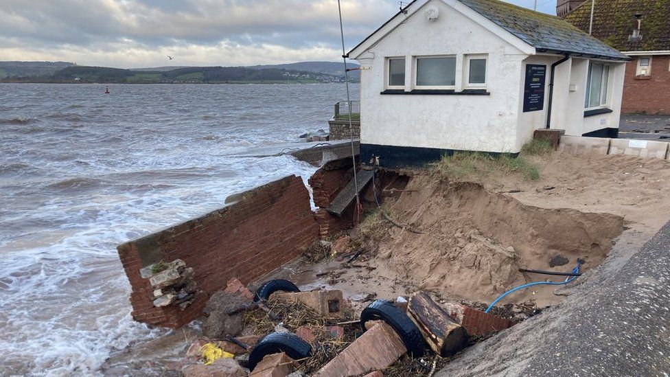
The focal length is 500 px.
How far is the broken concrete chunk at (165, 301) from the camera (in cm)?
775.4
